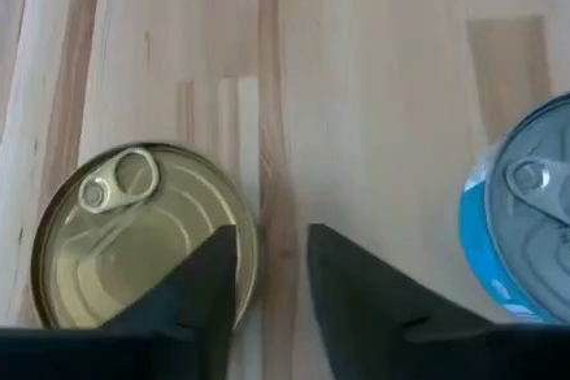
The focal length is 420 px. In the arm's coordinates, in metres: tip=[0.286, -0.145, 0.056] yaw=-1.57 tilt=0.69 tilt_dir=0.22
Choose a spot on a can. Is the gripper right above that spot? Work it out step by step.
Can: at (148, 199)
Going straight down, the gripper lands at: (292, 269)
Gap right in the picture: about -0.062 m
Gap up in the picture: about 0.032 m
Picture right, in the arm's axes = (cos(yaw), sin(yaw)) = (cos(-1.57), sin(-1.57)) = (0.001, -1.000)
Picture up, in the arm's axes = (-sin(yaw), cos(yaw)) = (1.000, 0.001)
Move = gap right * picture right + gap up * picture up = -0.062 * (0.001, -1.000) + 0.032 * (1.000, 0.001) = (0.032, 0.062) m
Goal = tip + move = (0.286, -0.145) + (0.032, 0.062) = (0.318, -0.083) m
Distance to move = sqrt(0.032^2 + 0.062^2) = 0.070 m
Lined up (within 0.02 m)? 0.070 >= 0.02, so no
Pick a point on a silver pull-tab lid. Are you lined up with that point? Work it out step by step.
Silver pull-tab lid: at (538, 175)
Going straight down, the gripper lands at: (292, 269)
Gap right in the picture: about 0.083 m
Gap up in the picture: about 0.026 m
Picture right, in the arm's axes = (cos(yaw), sin(yaw)) = (cos(-1.57), sin(-1.57)) = (0.001, -1.000)
Picture up, in the arm's axes = (-sin(yaw), cos(yaw)) = (1.000, 0.001)
Move = gap right * picture right + gap up * picture up = 0.083 * (0.001, -1.000) + 0.026 * (1.000, 0.001) = (0.026, -0.083) m
Goal = tip + move = (0.286, -0.145) + (0.026, -0.083) = (0.312, -0.228) m
Distance to move = sqrt(0.026^2 + (-0.083)^2) = 0.087 m
Lined up (within 0.02 m)? 0.087 >= 0.02, so no
